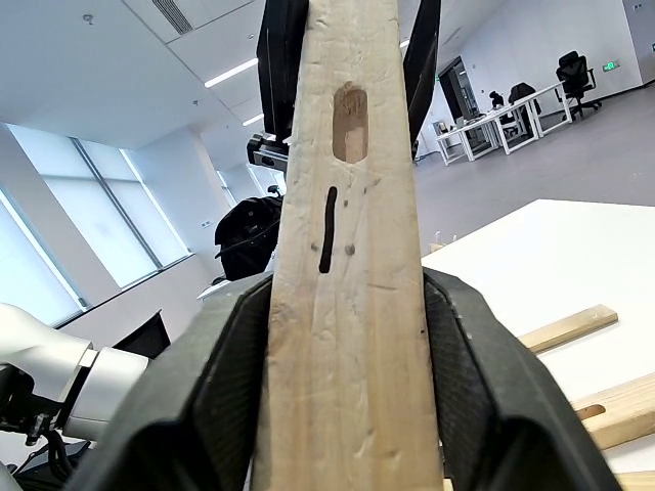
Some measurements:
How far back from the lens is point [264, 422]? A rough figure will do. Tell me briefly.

Estimated at 7 centimeters.

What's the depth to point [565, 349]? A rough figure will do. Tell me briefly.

About 34 centimeters.

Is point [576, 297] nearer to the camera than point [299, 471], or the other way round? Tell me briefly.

Point [299, 471] is in front.

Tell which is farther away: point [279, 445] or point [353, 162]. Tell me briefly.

Point [353, 162].

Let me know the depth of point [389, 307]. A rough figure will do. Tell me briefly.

Looks like 8 centimeters.

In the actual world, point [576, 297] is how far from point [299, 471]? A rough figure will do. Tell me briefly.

46 centimeters or so.

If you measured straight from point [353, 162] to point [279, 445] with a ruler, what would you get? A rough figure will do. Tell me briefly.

They're about 8 centimeters apart.

